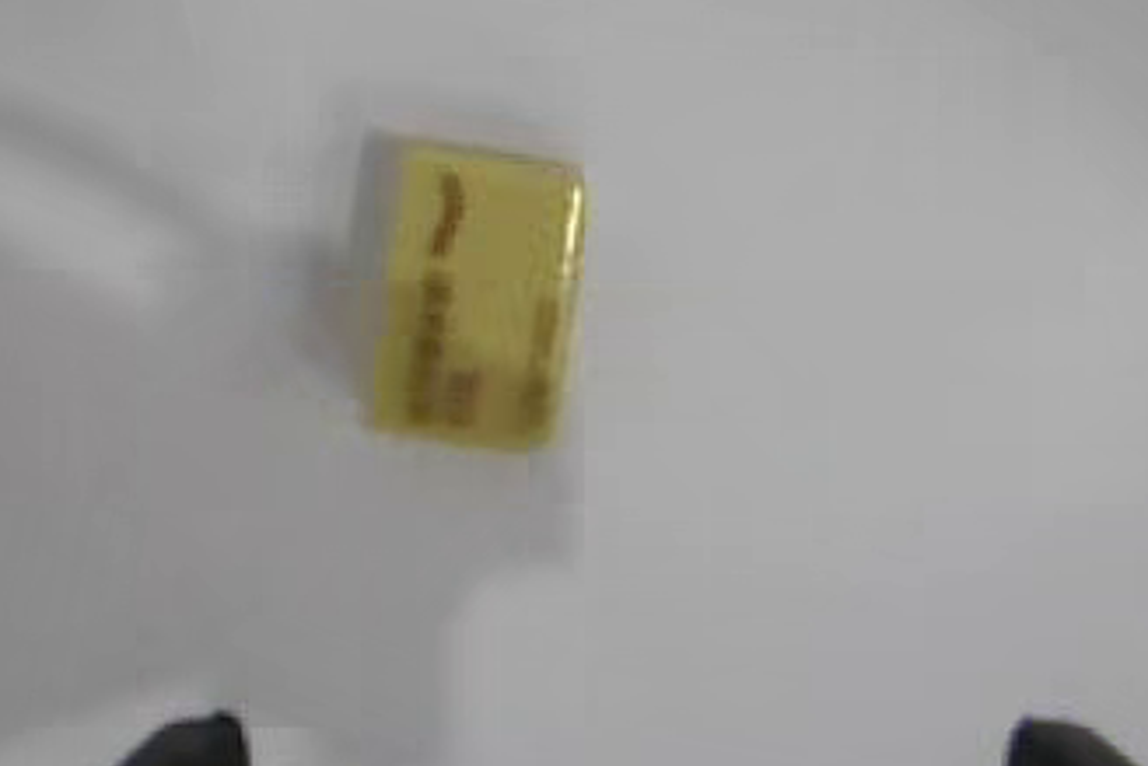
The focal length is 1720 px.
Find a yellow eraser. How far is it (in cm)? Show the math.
Position in the image: (488, 229)
Opposite edges: (457, 440), (489, 155)
Span in pixels = √((489 - 457)² + (440 - 155)²) = 287 px
True span ≈ 3.0 cm
Distance from the camera = focal length · true span / span in pixels = 1720 · 3.0 / 287 = 18.0 cm
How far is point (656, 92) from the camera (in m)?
0.19
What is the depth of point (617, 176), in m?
0.19
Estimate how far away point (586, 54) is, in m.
0.19
